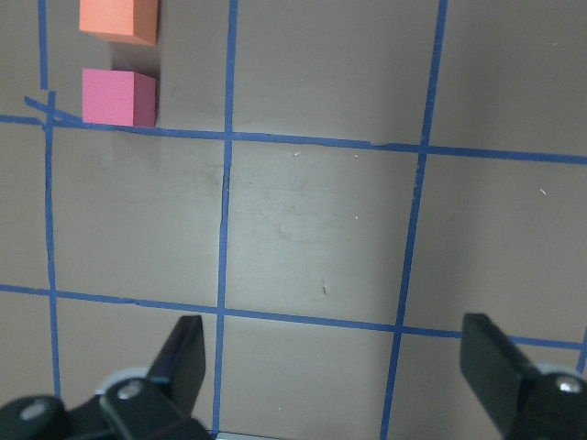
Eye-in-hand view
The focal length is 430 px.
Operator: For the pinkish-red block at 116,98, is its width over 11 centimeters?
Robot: no
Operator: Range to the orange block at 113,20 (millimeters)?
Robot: 461 millimeters
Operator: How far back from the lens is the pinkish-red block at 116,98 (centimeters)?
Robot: 48.0 centimeters
